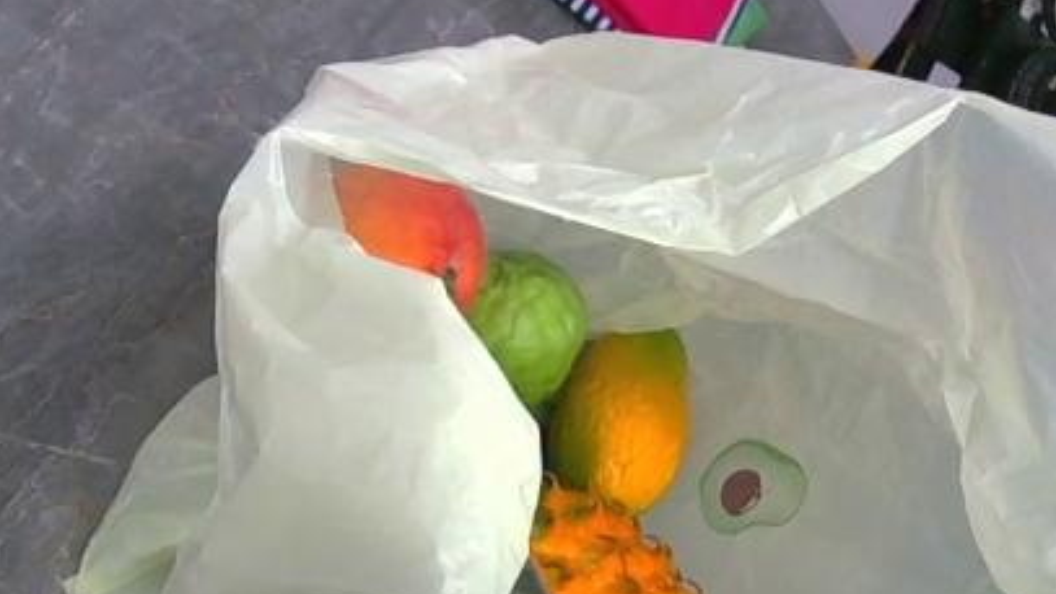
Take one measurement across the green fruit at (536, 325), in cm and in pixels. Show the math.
Actual span ≈ 5.3 cm
Opposite edges: (492, 256), (567, 372)
Apparent span = √((567 − 492)² + (372 − 256)²) = 138 px
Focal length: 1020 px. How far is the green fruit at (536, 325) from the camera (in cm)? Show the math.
Distance = focal length × actual span / apparent span = 1020 × 5.3 / 138 = 39.2 cm
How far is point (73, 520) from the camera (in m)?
0.37
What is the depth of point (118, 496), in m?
0.38
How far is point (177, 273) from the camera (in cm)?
42.2
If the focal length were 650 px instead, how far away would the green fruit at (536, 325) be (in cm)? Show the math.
Distance = focal length × actual span / apparent span = 650 × 5.3 / 138 = 25.0 cm
